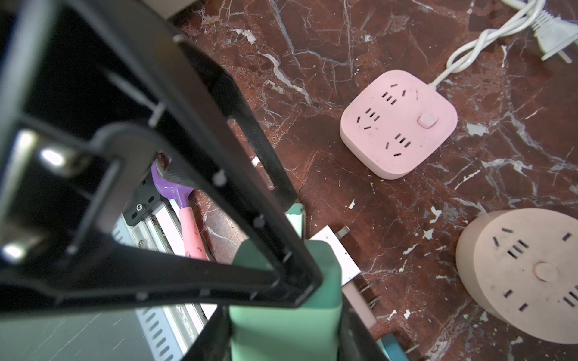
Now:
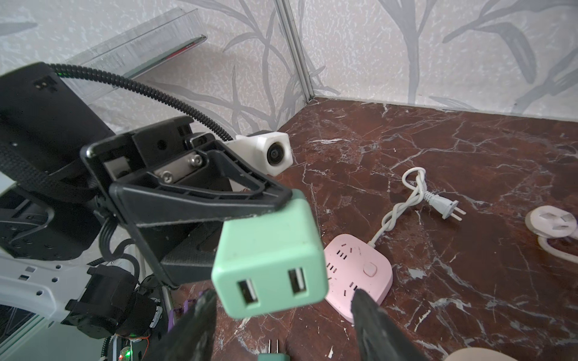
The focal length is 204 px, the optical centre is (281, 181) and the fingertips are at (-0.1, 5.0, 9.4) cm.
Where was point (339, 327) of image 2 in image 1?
[365, 181]
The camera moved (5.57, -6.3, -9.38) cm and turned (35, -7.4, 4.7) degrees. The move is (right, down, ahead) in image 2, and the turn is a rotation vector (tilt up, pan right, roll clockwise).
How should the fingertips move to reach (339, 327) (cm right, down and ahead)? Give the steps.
Same point in image 1: (365, 181)
Lens distortion: small
With the camera's turn undone = (365, 181) rotated by (-35, 7.4, -4.7) degrees = (427, 318)
Parallax in x = 427 - 339 = 88 px
Pixels from centre = 427 - 281 = 146 px
Depth = (focal length × move right - pixels from centre × move ahead) / parallax = (204 × 5.57 - 146 × (-9.38)) / 88 = (1136.28 - (-1369.48)) / 88 = 2505.76 / 88 = 28.5 cm
Right of the camera ≈ 8.1 cm
Down from the camera ≈ 19.1 cm
Offset = (right, down, depth) - fingertips = (8.1, 19.1, 28.5) - (-0.1, 5.0, 9.4) = (8.2, 14.1, 19.1) cm
Would the fingertips close on that exact spot? no
